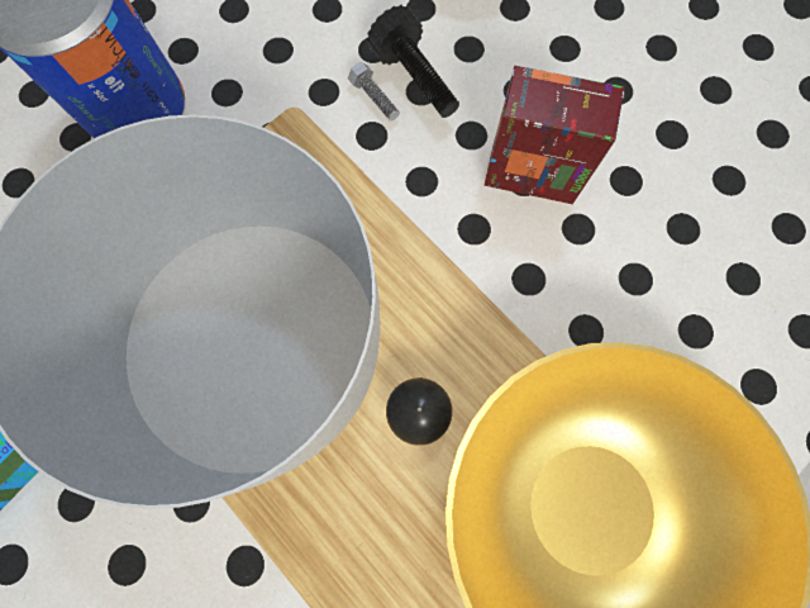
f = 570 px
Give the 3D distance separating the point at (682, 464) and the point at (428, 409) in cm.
16 centimetres
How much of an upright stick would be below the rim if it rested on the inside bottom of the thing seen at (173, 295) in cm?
12 centimetres
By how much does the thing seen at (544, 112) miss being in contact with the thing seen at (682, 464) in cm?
11 centimetres
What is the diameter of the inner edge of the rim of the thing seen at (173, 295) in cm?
17 centimetres
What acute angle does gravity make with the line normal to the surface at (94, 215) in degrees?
88 degrees
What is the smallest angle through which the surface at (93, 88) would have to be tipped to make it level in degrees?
90 degrees
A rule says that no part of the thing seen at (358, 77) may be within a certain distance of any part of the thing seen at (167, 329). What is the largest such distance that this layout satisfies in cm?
10 centimetres
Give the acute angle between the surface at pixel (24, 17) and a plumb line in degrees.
90 degrees
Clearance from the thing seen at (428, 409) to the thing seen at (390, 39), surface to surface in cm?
18 centimetres
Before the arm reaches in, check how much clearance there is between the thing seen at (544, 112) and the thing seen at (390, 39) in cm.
3 centimetres
